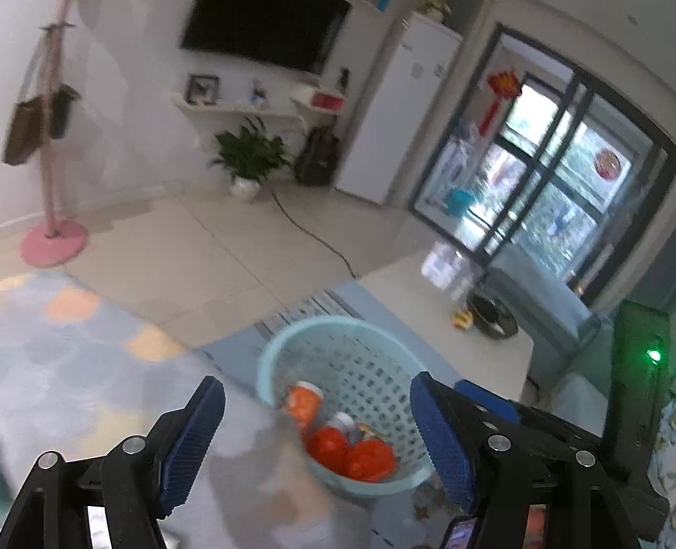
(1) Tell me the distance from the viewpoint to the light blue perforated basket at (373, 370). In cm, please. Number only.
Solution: 51.2
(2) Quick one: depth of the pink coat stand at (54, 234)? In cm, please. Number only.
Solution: 105.7
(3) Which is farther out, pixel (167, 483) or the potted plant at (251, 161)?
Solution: potted plant at (251, 161)
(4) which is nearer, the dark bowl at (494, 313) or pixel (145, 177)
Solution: dark bowl at (494, 313)
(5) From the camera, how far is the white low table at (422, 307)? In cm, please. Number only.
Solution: 105.7
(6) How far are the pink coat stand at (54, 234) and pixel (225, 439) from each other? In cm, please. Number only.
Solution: 154.5
